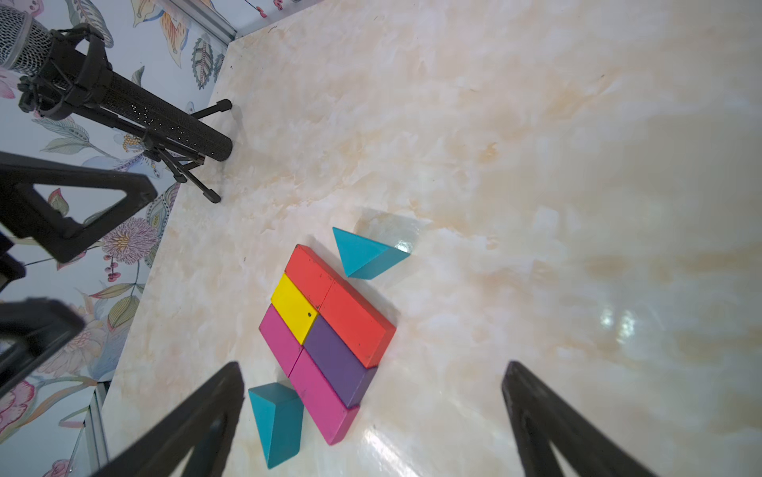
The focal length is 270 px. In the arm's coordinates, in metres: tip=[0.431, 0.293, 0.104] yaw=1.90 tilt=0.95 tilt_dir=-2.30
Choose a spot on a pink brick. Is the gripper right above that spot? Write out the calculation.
Pink brick: at (284, 345)
Going straight down, the gripper lands at: (455, 359)
Error right in the picture ≈ -0.146 m
Error up in the picture ≈ 0.002 m
Picture right, in the arm's axes = (cos(yaw), sin(yaw)) = (cos(1.90), sin(1.90)) = (-0.323, 0.946)
Picture up, in the arm's axes = (-sin(yaw), cos(yaw)) = (-0.946, -0.323)
Move = error right × picture right + error up × picture up = -0.146 × (-0.323, 0.946) + 0.002 × (-0.946, -0.323) = (0.045, -0.139) m
Target = tip + move = (0.431, 0.293) + (0.045, -0.139) = (0.476, 0.154) m
Distance to move = √(0.045² + (-0.139)²) = 0.146 m
Lined up (within 0.02 m)? 0.146 ≥ 0.02, so no
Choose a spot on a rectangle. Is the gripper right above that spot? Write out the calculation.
Rectangle: at (347, 376)
Going straight down, the gripper lands at: (455, 359)
Error right in the picture ≈ -0.074 m
Error up in the picture ≈ -0.015 m
Picture right, in the arm's axes = (cos(yaw), sin(yaw)) = (cos(1.90), sin(1.90)) = (-0.323, 0.946)
Picture up, in the arm's axes = (-sin(yaw), cos(yaw)) = (-0.946, -0.323)
Move = error right × picture right + error up × picture up = -0.074 × (-0.323, 0.946) + (-0.015) × (-0.946, -0.323) = (0.038, -0.065) m
Target = tip + move = (0.431, 0.293) + (0.038, -0.065) = (0.469, 0.228) m
Distance to move = √(0.038² + (-0.065)²) = 0.075 m
Lined up (within 0.02 m)? 0.075 ≥ 0.02, so no
